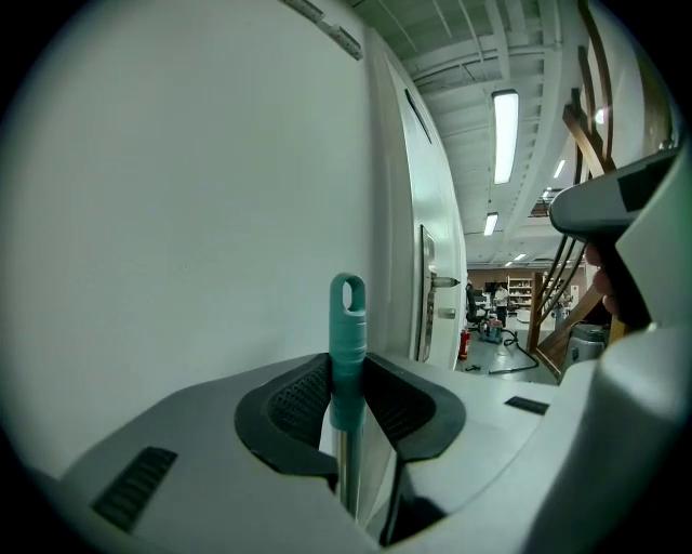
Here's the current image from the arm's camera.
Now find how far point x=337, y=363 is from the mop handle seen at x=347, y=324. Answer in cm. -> 2.5 cm.
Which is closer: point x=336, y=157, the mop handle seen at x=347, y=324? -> The mop handle seen at x=347, y=324.
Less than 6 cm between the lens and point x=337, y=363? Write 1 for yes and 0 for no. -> 0
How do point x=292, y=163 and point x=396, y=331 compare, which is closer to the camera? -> Point x=292, y=163.
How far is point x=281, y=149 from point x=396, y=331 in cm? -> 22.3 cm.
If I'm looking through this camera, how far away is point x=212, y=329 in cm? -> 6.7 cm.
